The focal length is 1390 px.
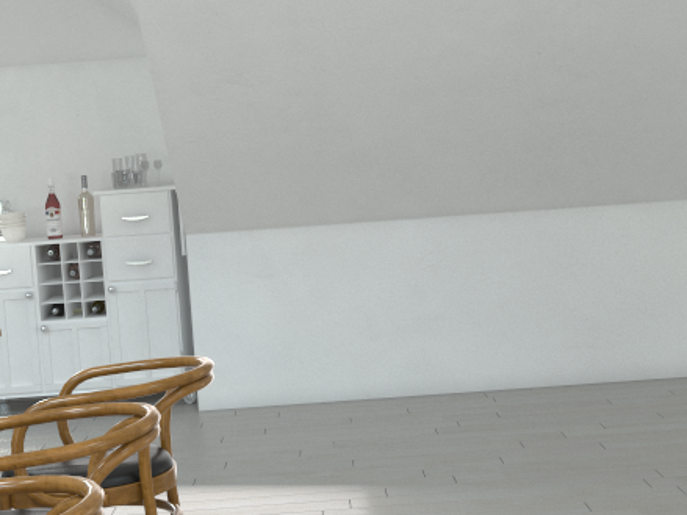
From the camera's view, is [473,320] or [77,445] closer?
[77,445]

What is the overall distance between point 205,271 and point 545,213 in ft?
5.76

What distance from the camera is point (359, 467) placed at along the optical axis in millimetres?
5612

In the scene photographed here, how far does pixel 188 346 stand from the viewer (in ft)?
25.3

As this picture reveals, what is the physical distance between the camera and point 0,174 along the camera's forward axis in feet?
25.3

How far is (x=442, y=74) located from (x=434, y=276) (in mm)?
1337

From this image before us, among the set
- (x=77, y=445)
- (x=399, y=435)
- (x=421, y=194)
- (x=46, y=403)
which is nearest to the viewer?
(x=77, y=445)

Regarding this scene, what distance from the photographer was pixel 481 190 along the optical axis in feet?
22.6

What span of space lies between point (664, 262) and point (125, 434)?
472 cm

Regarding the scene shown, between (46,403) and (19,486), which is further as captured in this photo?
(46,403)

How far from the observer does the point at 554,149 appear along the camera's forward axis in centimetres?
664

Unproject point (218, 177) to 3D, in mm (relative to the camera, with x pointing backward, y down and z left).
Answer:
(-6650, -384, 602)

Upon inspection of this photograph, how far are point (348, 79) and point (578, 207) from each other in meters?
1.62

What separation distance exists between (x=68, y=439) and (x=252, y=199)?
2936mm

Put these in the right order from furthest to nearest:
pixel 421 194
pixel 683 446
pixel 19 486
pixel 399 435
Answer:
pixel 421 194, pixel 399 435, pixel 683 446, pixel 19 486

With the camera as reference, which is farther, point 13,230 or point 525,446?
point 13,230

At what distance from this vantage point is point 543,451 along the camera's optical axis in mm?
5673

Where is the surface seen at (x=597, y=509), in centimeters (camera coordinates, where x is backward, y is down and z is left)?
(-474, 86, -86)

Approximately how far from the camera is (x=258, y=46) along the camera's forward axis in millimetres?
5862

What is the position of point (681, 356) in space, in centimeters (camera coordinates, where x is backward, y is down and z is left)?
(-715, 51, -173)

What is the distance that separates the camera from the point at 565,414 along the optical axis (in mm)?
6410

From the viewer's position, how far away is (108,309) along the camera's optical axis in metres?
7.28

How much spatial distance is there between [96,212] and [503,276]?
232cm
